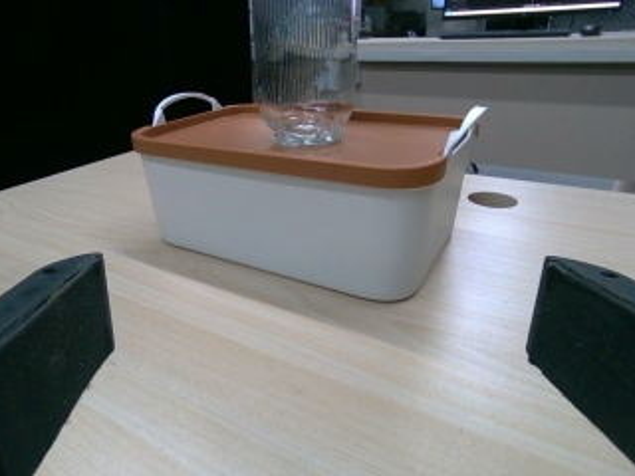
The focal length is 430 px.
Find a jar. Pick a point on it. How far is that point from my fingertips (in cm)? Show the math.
Where the fingertips would meet: at (311, 263), depth ≈ 11.2 cm
Jar: at (306, 68), depth ≈ 31.1 cm
Forward = object depth − fingertip depth = 31.1 − 11.2 = 19.9 cm
Right of the fingertips ≈ 1.3 cm
Down from the fingertips ≈ -12.9 cm
Total distance = √(forward² + right² + down²) = √(19.9² + 1.3² + (-12.9)²) = 23.8 cm
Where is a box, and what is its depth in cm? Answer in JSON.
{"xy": [304, 225], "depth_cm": 29.9}
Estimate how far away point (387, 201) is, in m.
0.259
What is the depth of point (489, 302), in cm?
29.3
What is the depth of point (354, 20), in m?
0.312
